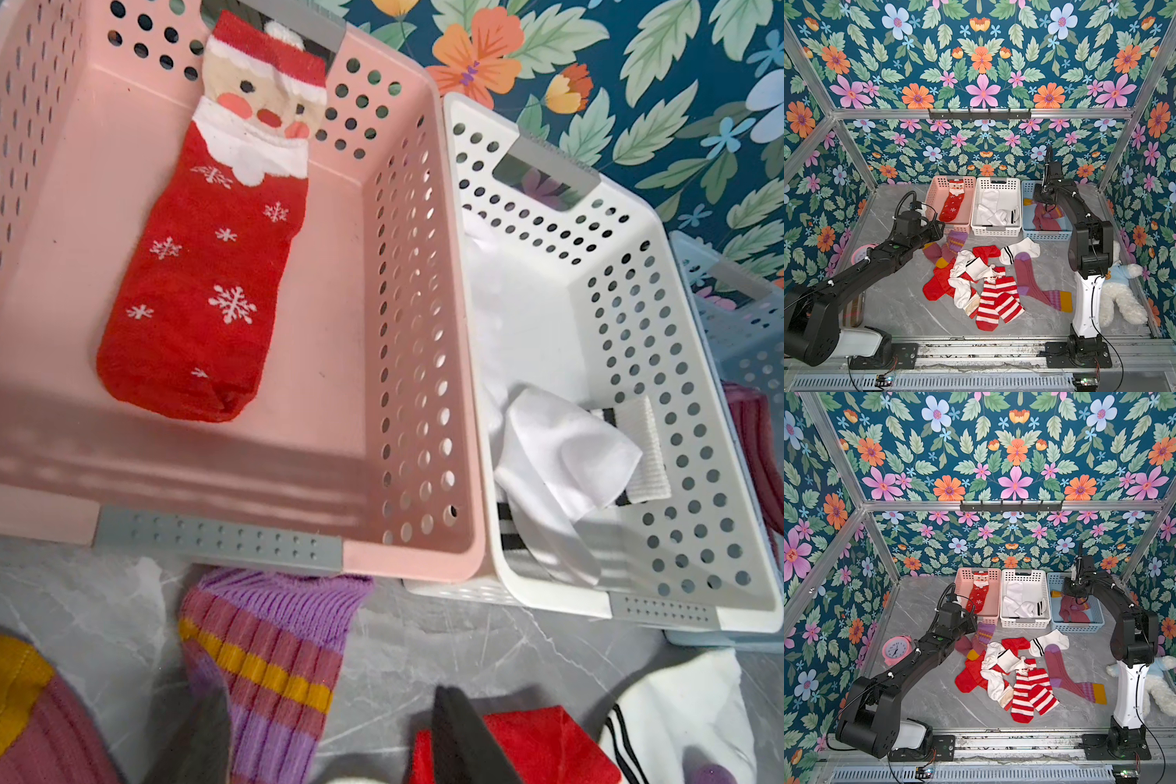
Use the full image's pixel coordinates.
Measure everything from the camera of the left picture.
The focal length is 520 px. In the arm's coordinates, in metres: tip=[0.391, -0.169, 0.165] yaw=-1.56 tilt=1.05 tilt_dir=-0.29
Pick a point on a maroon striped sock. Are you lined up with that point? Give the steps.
Maroon striped sock: pixel (266, 678)
Spot straight below the gripper: (172, 725)
Gap right in the image ~ 0.036 m
Gap up in the image ~ 0.017 m
Image right, in the arm's axes = (cos(yaw), sin(yaw)) = (cos(-1.56), sin(-1.56)) = (0.011, -1.000)
Image up, in the arm's axes = (-sin(yaw), cos(yaw)) = (1.000, 0.011)
Move = gap right * image right + gap up * image up = 0.036 * (0.011, -1.000) + 0.017 * (1.000, 0.011) = (0.017, -0.036) m
Target = tip + move = (0.391, -0.169) + (0.017, -0.036) = (0.408, -0.205) m
Distance to move = sqrt(0.017**2 + (-0.036)**2) = 0.040 m
Lined up (within 0.02 m)? 0.040 >= 0.02, so no
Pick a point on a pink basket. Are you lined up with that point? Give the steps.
Pink basket: pixel (24, 355)
Spot straight below the gripper: (172, 725)
Gap right in the image ~ -0.088 m
Gap up in the image ~ 0.136 m
Image right, in the arm's axes = (cos(yaw), sin(yaw)) = (cos(-1.56), sin(-1.56)) = (0.011, -1.000)
Image up, in the arm's axes = (-sin(yaw), cos(yaw)) = (1.000, 0.011)
Move = gap right * image right + gap up * image up = -0.088 * (0.011, -1.000) + 0.136 * (1.000, 0.011) = (0.135, 0.089) m
Target = tip + move = (0.391, -0.169) + (0.135, 0.089) = (0.526, -0.080) m
Distance to move = sqrt(0.135**2 + 0.089**2) = 0.162 m
Lined up (within 0.02 m)? 0.162 >= 0.02, so no
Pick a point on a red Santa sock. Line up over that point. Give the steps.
Red Santa sock: pixel (207, 288)
Spot straight below the gripper: (172, 725)
Gap right in the image ~ -0.016 m (as if seen from straight overhead; perspective puts the point's pixel right of the landing spot)
Gap up in the image ~ 0.189 m
Image right, in the arm's axes = (cos(yaw), sin(yaw)) = (cos(-1.56), sin(-1.56)) = (0.011, -1.000)
Image up, in the arm's axes = (-sin(yaw), cos(yaw)) = (1.000, 0.011)
Move = gap right * image right + gap up * image up = -0.016 * (0.011, -1.000) + 0.189 * (1.000, 0.011) = (0.189, 0.018) m
Target = tip + move = (0.391, -0.169) + (0.189, 0.018) = (0.580, -0.151) m
Distance to move = sqrt(0.189**2 + 0.018**2) = 0.190 m
Lined up before moving (within 0.02 m)? 0.190 >= 0.02, so no
